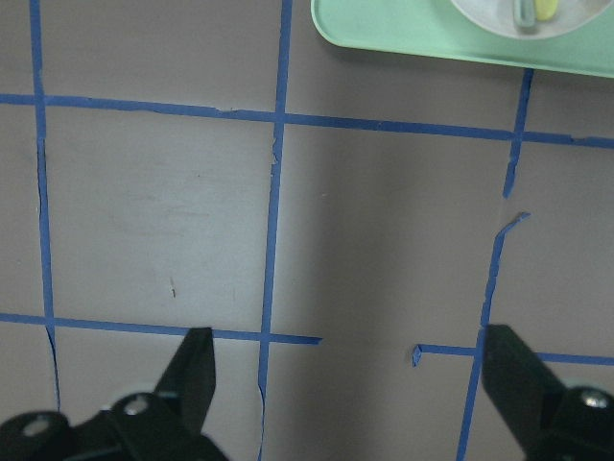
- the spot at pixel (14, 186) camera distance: 46.3 centimeters
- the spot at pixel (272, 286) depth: 48.7 centimeters
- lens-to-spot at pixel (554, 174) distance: 45.9 centimeters
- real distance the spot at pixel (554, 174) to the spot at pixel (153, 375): 48.8 centimeters
